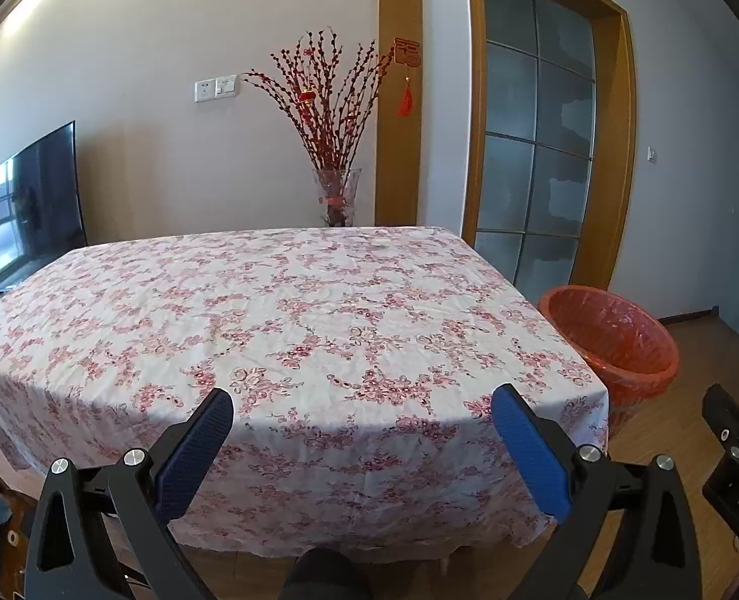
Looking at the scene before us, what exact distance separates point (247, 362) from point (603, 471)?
1.007 feet

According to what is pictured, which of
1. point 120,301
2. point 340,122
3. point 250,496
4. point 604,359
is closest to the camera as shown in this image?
point 250,496

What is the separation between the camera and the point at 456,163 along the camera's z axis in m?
1.098

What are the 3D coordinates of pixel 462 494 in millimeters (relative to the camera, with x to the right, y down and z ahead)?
(113, 235, 314)

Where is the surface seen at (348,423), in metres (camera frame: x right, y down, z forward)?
(-0.017, 0.100, 0.239)

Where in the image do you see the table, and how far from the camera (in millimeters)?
(283, 326), 364 millimeters

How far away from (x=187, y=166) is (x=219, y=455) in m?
1.155

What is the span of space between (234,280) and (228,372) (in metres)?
0.228

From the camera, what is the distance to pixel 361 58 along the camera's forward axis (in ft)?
2.900

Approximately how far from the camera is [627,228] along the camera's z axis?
4.300ft

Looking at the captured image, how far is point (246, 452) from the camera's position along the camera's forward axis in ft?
0.800

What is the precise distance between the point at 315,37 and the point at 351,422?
1191 mm

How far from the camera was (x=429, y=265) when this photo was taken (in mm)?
553

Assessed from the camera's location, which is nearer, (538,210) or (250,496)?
(250,496)

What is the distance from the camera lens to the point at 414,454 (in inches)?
10.20

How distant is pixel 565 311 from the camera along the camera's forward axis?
1.701ft

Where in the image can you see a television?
[30, 209]

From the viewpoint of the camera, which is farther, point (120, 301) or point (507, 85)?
point (507, 85)

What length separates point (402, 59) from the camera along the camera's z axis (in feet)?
1.598
